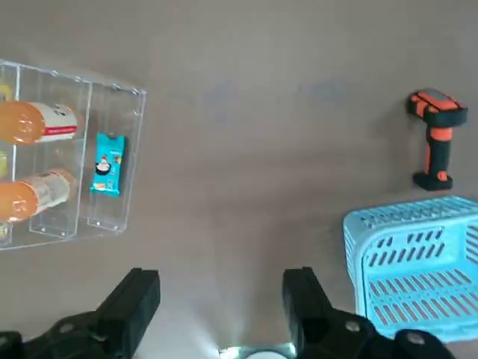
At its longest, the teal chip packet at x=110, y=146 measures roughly 119mm.
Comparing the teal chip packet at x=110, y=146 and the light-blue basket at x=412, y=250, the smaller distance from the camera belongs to the teal chip packet.
